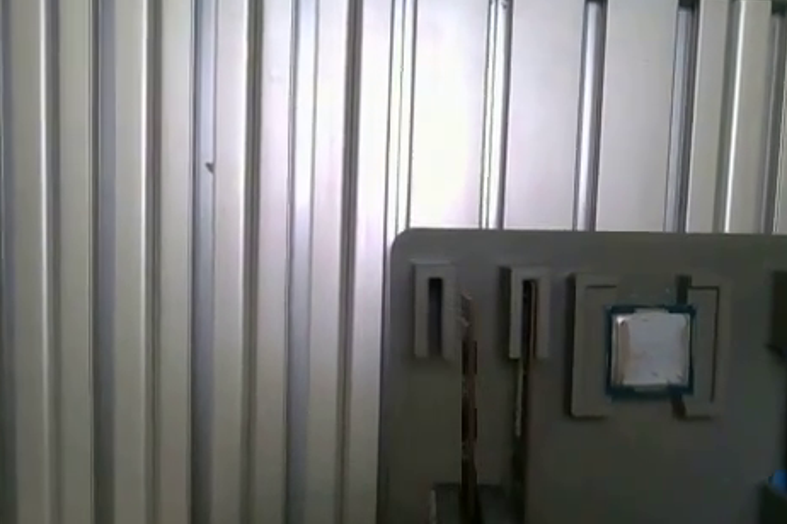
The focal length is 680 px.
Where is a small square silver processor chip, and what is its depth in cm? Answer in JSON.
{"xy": [649, 337], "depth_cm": 26.6}
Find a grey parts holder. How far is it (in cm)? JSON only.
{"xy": [631, 475], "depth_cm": 28.2}
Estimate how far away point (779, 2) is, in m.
0.279
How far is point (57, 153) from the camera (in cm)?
26.7
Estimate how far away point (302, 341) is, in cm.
27.8
